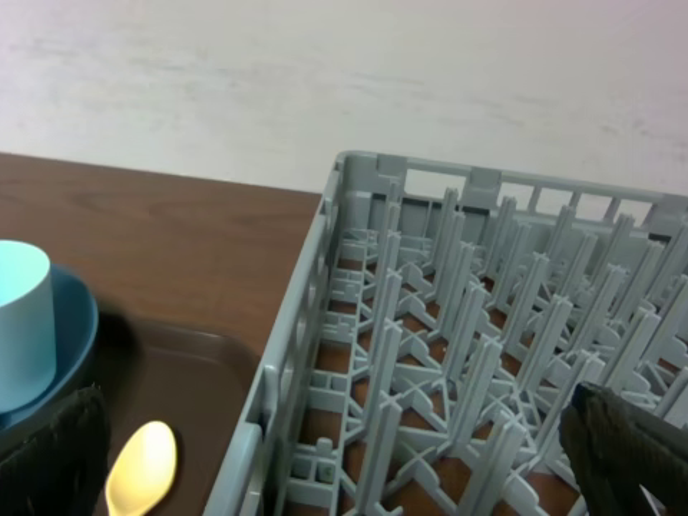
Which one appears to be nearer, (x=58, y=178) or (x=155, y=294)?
(x=155, y=294)

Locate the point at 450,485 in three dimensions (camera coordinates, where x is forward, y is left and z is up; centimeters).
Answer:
(27.0, -6.1, -13.1)

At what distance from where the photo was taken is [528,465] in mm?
269

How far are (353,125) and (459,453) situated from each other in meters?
0.400

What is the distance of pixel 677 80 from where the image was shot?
0.511m

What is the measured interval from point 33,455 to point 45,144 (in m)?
0.669

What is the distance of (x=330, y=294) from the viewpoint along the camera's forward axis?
399mm

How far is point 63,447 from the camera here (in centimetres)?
7.9

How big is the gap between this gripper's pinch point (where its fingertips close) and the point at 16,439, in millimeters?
54

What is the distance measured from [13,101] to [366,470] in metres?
0.644

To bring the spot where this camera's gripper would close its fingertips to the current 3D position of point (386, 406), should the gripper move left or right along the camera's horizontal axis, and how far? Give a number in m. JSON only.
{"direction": "right", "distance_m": 0.021}

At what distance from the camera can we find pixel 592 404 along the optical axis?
8.5 centimetres

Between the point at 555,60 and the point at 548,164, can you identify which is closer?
the point at 555,60

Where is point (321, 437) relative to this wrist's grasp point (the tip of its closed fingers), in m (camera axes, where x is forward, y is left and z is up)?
(0.191, 0.010, -0.076)

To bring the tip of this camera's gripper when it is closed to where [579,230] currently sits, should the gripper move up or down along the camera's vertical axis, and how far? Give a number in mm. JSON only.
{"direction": "up", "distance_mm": 62}

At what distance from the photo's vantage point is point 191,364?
0.328 meters

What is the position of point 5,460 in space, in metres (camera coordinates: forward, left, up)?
(0.066, 0.050, -0.030)

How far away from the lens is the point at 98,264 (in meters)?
0.421

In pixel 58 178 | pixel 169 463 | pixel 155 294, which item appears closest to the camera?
pixel 169 463

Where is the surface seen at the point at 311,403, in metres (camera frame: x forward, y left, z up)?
(0.305, 0.021, -0.095)

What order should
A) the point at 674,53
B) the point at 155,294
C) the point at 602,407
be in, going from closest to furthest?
the point at 602,407 < the point at 155,294 < the point at 674,53

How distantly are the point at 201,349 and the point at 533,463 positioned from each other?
23.1 cm

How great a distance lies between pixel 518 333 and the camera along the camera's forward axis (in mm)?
366

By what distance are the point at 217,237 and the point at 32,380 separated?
246mm

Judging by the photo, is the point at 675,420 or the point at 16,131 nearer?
the point at 675,420

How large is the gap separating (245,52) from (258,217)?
19.1 cm

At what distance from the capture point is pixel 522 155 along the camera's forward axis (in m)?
0.565
